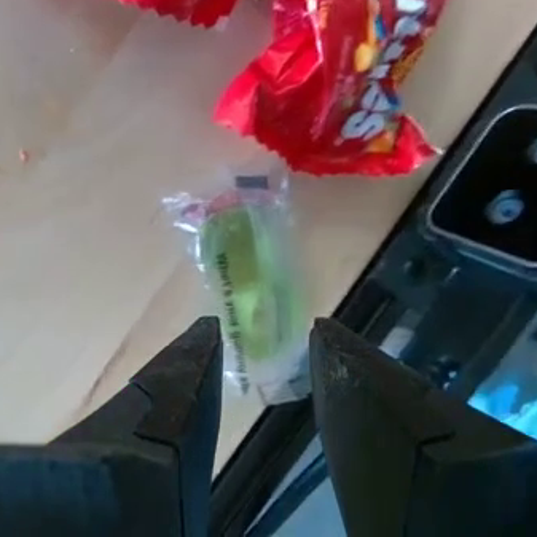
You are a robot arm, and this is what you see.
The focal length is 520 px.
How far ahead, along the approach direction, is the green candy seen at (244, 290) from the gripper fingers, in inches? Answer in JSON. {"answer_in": 1.3}
